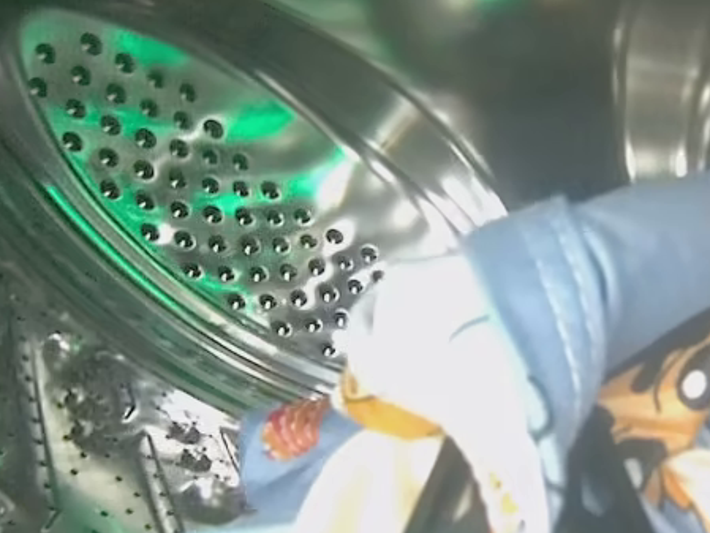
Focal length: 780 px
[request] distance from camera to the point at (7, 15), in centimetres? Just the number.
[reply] 37.9
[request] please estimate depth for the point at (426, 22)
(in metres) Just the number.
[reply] 0.346
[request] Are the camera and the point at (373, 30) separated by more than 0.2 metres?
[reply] yes
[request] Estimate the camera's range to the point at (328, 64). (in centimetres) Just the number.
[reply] 36.8
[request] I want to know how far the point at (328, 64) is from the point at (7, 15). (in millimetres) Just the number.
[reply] 135
